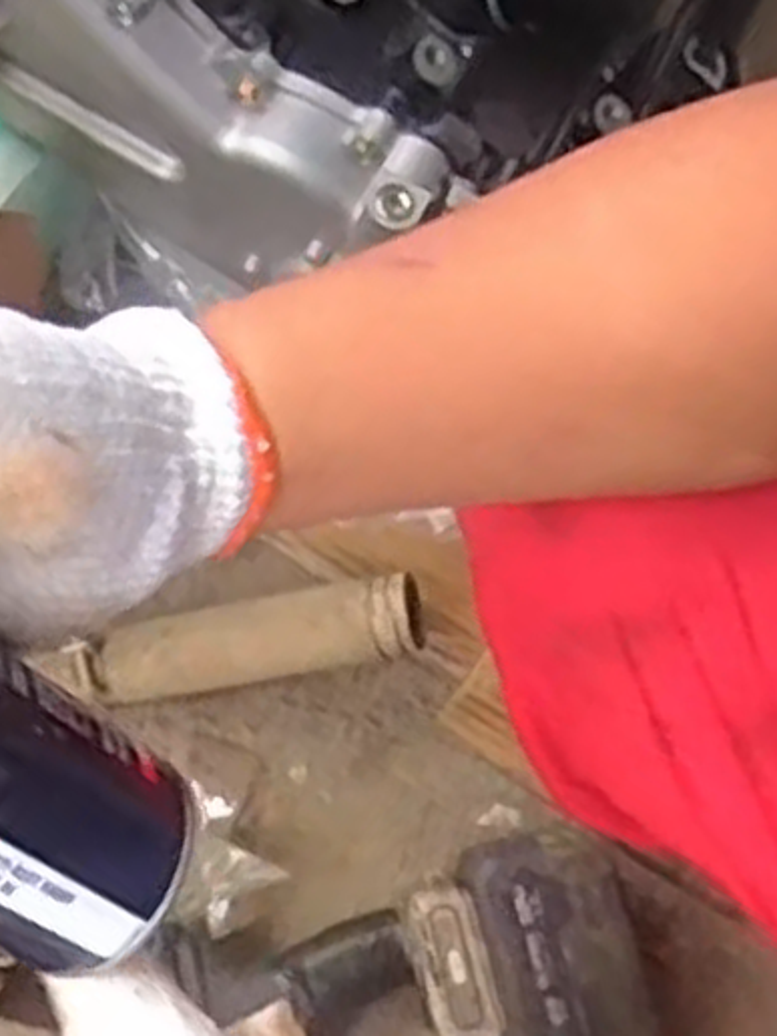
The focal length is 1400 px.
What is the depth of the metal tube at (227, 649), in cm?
73.1
